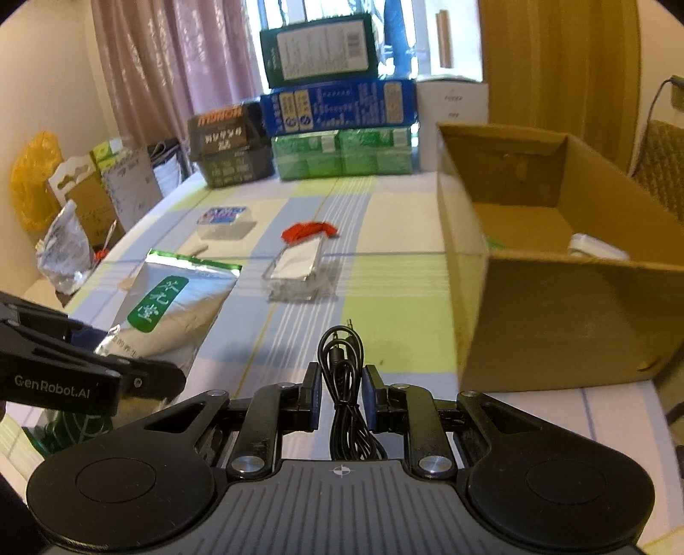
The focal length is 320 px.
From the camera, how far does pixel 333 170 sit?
0.56 metres

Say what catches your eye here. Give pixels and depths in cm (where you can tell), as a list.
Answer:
- coiled cable (342, 376)
- cardboard box (552, 316): 16.0 cm

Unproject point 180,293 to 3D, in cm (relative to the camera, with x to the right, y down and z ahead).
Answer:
(-10.3, -0.1, 18.6)

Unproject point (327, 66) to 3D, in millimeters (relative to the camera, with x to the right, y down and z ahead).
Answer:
(-25, -384, 437)

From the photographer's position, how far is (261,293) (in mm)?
352

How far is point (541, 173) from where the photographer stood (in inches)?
15.08

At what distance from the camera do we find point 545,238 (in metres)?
0.36

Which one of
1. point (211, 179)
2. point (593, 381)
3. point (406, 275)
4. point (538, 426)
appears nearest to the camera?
point (538, 426)

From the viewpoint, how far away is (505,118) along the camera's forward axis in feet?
1.96

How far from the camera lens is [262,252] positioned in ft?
1.37

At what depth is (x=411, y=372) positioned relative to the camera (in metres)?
0.25

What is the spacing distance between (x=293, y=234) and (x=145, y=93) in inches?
68.30

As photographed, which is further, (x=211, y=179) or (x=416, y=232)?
(x=211, y=179)

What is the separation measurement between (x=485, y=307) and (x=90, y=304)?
52.3cm

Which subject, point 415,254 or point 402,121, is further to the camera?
point 402,121

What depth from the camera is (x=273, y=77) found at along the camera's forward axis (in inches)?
18.11

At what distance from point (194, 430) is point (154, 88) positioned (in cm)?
193.8

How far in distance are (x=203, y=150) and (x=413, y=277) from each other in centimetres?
50.2
